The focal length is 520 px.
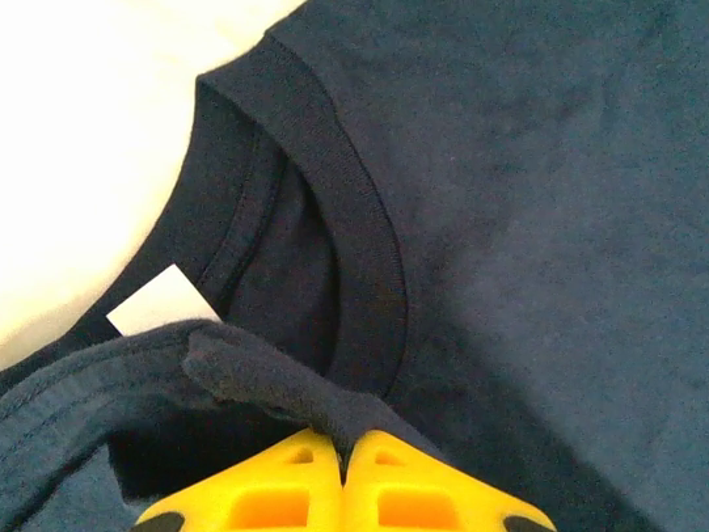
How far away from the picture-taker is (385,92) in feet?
0.585

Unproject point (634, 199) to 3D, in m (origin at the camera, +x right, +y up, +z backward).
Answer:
(0.116, 0.027, -0.215)

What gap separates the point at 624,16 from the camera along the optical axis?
0.673ft

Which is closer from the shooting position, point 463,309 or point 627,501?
point 463,309

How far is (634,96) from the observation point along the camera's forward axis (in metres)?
0.210

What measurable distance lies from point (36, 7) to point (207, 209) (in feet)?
0.242

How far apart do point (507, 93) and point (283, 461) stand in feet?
0.535

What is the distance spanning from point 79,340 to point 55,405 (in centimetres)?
5.2

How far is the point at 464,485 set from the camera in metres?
0.071

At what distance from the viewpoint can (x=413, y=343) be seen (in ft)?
0.612

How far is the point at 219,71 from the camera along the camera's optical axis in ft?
0.525

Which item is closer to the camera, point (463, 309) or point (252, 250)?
point (252, 250)

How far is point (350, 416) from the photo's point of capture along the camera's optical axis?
0.289ft

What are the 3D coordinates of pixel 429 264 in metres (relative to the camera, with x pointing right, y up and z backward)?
(0.027, 0.001, -0.187)

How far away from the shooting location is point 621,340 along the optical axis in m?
0.219

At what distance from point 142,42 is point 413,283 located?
0.382ft

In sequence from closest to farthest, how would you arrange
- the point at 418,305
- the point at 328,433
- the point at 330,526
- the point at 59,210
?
the point at 330,526
the point at 328,433
the point at 59,210
the point at 418,305
